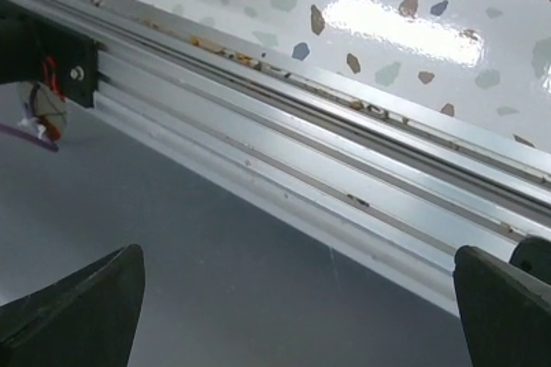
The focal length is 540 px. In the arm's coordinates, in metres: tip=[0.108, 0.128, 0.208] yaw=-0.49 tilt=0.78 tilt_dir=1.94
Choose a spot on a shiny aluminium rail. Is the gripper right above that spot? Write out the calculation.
Shiny aluminium rail: pixel (402, 193)
Spot straight below the gripper: (518, 106)
Gap right in the picture ≈ -0.066 m
Gap up in the picture ≈ -0.069 m
Picture right, in the arm's axes = (cos(yaw), sin(yaw)) = (cos(-0.49), sin(-0.49)) = (0.882, -0.471)
Picture up, in the arm's axes = (-sin(yaw), cos(yaw)) = (0.471, 0.882)
Move = gap right * picture right + gap up * picture up = -0.066 * (0.882, -0.471) + (-0.069) * (0.471, 0.882) = (-0.091, -0.030) m
New position = tip + move = (0.108, 0.128) + (-0.091, -0.030) = (0.017, 0.098) m
Distance to move = sqrt((-0.091)^2 + (-0.030)^2) = 0.096 m
Lined up (within 0.02 m)? 0.096 >= 0.02, so no
